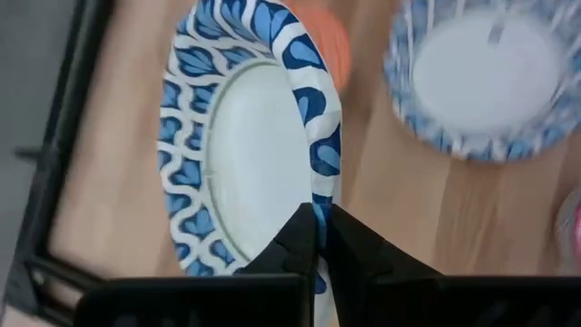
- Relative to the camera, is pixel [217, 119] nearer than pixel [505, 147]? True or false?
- true
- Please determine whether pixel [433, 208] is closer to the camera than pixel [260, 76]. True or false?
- false
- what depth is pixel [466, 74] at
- about 30.6 centimetres
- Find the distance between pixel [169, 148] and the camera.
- about 20.0 centimetres
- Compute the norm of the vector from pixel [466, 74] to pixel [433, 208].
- about 14.6 centimetres
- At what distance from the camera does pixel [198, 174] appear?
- about 20.2 centimetres
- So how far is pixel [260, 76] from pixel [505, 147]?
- about 26.0 centimetres
